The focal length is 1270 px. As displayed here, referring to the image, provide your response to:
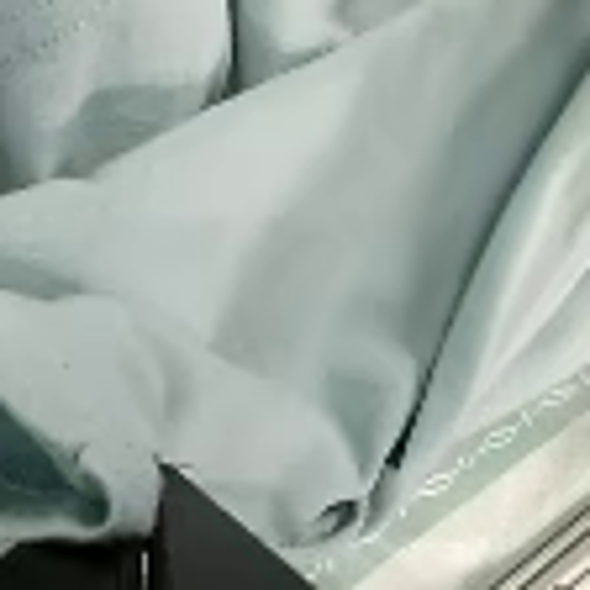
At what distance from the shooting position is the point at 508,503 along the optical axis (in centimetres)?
47.1

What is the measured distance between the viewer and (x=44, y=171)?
0.24 meters

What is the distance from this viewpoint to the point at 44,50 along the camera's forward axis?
0.23m

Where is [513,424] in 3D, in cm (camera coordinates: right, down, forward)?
(7.5, 4.5, 45.0)

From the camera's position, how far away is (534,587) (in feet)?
1.60

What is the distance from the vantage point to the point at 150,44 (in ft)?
0.80

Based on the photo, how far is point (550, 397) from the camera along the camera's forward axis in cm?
46.5

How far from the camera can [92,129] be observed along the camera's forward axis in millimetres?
243

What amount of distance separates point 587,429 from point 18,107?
12.82 inches

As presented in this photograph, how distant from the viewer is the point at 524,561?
496 millimetres

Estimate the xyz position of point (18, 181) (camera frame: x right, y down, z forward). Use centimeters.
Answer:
(-5.2, -2.1, 23.6)

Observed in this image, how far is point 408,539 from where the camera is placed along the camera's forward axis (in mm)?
424

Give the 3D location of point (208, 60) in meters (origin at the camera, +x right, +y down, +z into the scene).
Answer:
(-0.018, -0.048, 0.257)
